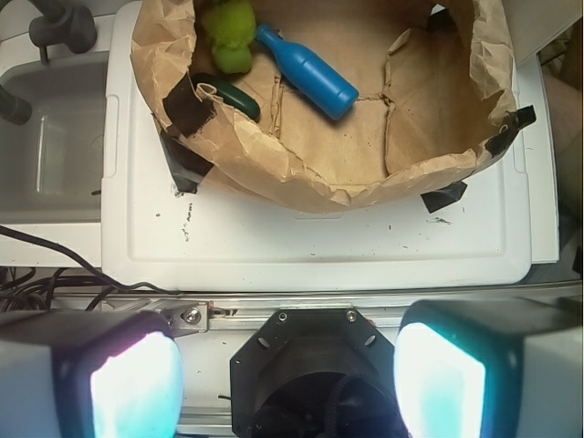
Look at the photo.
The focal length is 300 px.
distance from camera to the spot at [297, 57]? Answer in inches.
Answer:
10.4 in
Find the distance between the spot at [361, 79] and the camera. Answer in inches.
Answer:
11.3 in
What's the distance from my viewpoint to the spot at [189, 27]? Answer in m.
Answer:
0.192 m
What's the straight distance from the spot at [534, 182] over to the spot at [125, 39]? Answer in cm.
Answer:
44.0 cm
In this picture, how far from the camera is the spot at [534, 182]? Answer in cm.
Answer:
27.6 cm
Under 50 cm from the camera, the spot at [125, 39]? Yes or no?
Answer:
yes
